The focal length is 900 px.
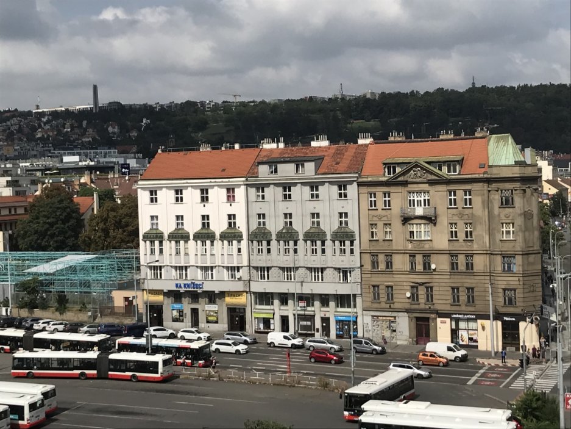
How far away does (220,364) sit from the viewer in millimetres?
78000

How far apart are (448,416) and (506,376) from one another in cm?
2181

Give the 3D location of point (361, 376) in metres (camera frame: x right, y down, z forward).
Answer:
(5.94, 12.75, 70.94)

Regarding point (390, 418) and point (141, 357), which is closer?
point (390, 418)

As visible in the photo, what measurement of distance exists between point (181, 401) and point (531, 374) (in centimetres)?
2778

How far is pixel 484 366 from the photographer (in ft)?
247

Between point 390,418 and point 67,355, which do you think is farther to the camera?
point 67,355

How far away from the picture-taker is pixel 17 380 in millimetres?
74312

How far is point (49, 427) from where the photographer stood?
5906 cm

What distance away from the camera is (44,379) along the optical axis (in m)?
74.6

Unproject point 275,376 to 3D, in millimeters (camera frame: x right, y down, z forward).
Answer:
(-753, 12527, 69688)

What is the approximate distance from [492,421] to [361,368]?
26.0 meters

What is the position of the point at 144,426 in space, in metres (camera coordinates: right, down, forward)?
(-8.99, 13.49, 57.34)

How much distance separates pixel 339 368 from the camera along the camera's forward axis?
74.8 metres

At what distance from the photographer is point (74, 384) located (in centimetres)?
7188

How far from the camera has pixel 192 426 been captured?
56531 mm

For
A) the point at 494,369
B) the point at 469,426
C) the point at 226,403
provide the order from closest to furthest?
1. the point at 469,426
2. the point at 226,403
3. the point at 494,369

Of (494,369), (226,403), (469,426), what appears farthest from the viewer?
(494,369)

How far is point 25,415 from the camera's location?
58312mm

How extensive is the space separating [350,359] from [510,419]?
24.0 m

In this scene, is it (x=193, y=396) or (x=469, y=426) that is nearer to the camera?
(x=469, y=426)

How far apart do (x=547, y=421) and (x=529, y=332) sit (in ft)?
97.5

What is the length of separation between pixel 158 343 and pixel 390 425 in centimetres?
3157
